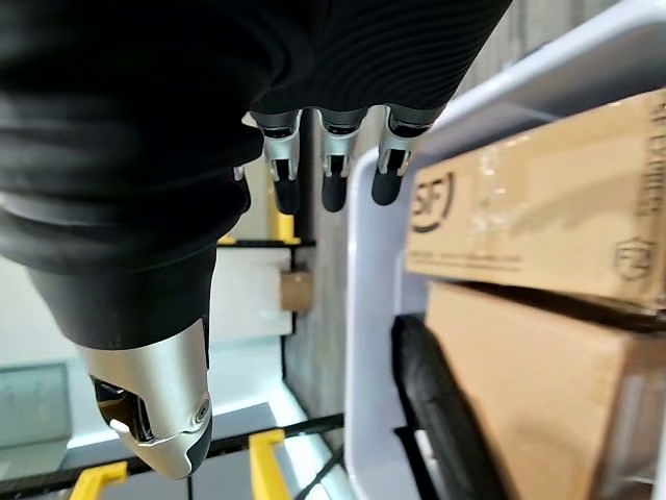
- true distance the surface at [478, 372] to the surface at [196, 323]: 395 millimetres
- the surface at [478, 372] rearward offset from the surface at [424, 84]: 298 millimetres
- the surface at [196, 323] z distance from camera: 70 millimetres
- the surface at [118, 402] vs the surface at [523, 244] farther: The surface at [523, 244]
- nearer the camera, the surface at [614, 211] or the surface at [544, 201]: The surface at [614, 211]
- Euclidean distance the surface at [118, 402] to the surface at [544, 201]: 310 millimetres
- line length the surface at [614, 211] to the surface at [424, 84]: 216 millimetres
